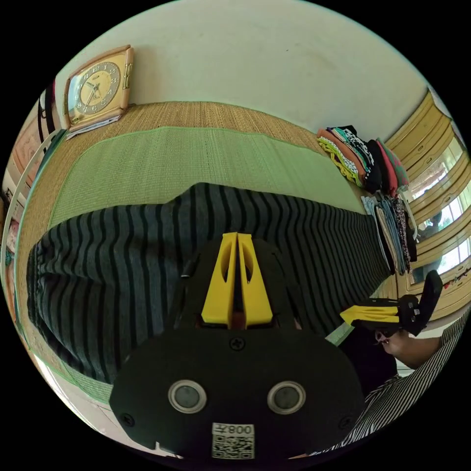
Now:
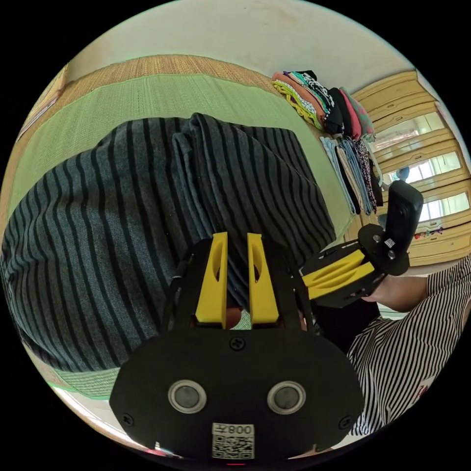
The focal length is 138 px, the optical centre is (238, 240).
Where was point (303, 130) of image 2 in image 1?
[346, 190]
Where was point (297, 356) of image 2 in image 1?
on the gripper
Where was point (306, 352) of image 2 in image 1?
on the gripper
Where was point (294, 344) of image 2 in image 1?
on the gripper
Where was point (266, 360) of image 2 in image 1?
on the gripper
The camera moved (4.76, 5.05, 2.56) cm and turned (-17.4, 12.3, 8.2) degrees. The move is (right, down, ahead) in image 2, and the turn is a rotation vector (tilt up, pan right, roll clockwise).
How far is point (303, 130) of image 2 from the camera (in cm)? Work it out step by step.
Match in image 1: (346, 190)
Lens distortion: too large to triangulate
Depth by eye: about 44.5 cm
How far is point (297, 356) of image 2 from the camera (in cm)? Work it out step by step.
Match in image 1: it moves with the camera, so can't triangulate
Depth by eye: about 4.0 cm
